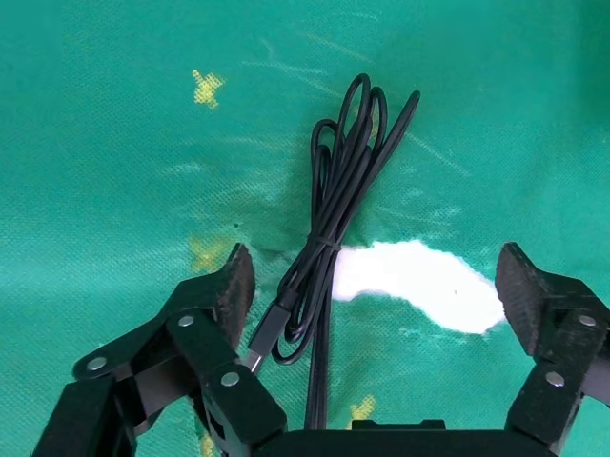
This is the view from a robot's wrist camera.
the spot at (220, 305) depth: 11.6 cm
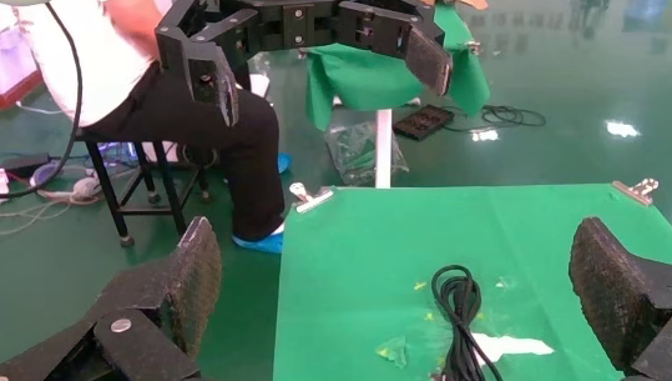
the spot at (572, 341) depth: 65.7 cm
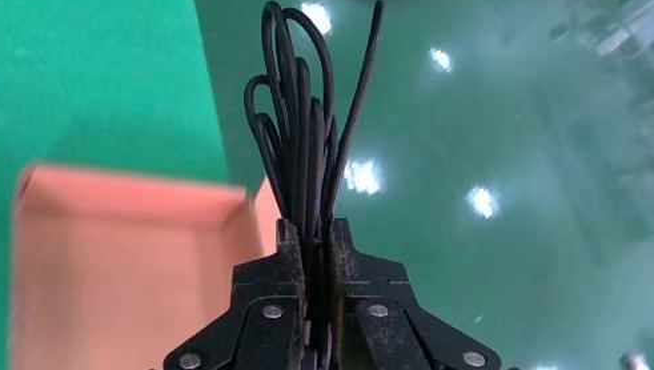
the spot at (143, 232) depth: 45.8 cm
